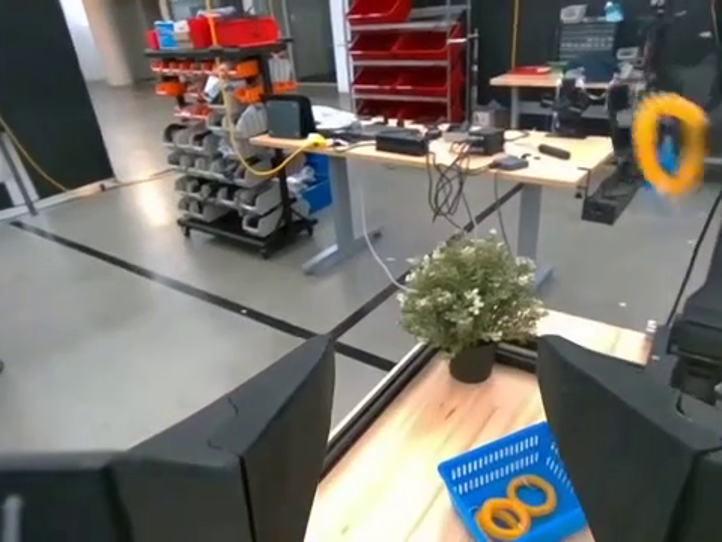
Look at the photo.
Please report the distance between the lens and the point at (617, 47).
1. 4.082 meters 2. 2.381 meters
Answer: 1. 4.082 meters
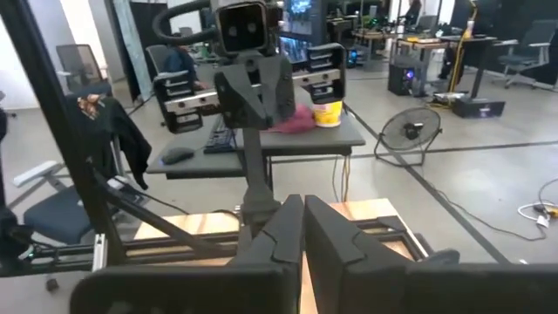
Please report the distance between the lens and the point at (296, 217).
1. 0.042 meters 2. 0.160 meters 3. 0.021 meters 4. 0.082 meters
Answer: 4. 0.082 meters
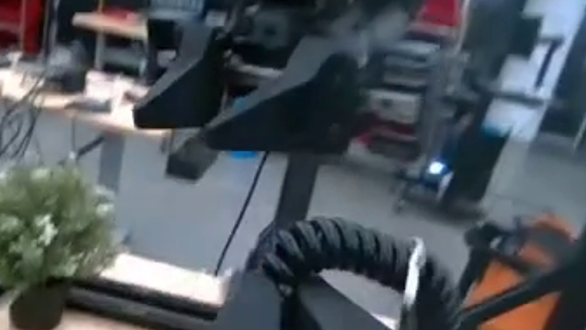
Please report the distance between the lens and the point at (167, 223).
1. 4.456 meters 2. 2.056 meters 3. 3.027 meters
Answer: 3. 3.027 meters
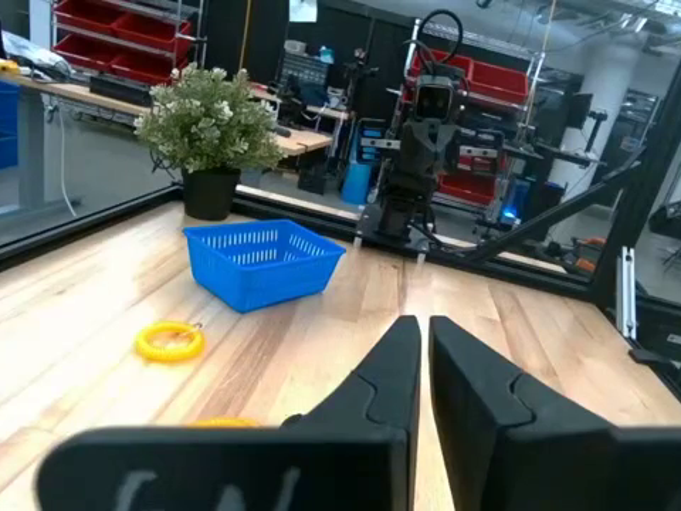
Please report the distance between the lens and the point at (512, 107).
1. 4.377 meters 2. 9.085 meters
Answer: 1. 4.377 meters
